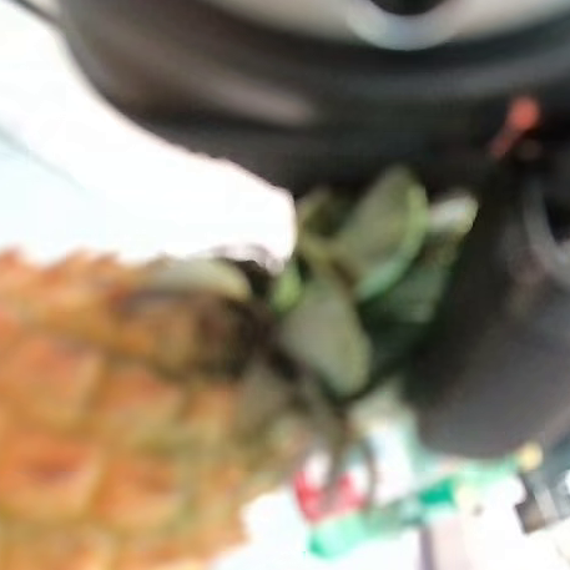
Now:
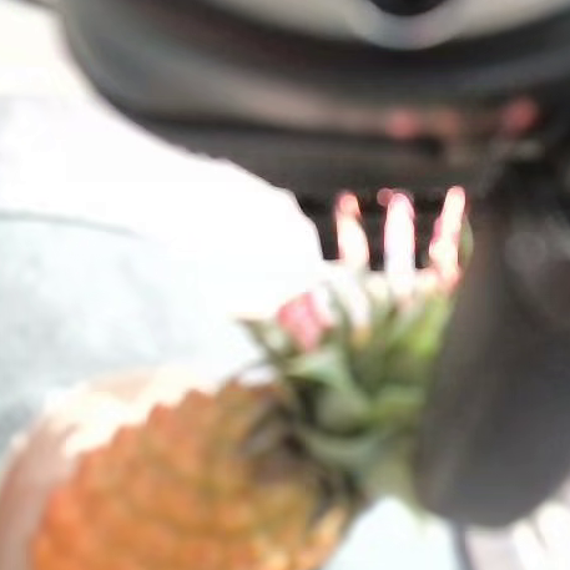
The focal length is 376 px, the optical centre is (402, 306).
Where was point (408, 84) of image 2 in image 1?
on the gripper
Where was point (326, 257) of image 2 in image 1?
moved
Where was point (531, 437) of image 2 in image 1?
on the gripper
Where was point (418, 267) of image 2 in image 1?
moved
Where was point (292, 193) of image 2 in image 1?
on the gripper
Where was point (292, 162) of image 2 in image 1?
on the gripper
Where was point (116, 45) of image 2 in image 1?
on the gripper
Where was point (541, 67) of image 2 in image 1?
on the gripper
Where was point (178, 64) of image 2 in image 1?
on the gripper
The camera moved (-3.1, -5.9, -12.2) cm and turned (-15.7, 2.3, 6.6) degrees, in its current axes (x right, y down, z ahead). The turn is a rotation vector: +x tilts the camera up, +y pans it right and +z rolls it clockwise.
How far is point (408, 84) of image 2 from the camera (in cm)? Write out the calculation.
Same point in image 1: it moves with the camera, so can't triangulate
Estimated depth: about 4.7 cm
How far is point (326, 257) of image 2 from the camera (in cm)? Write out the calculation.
Same point in image 1: it moved, so can't triangulate
Estimated depth: about 11.4 cm
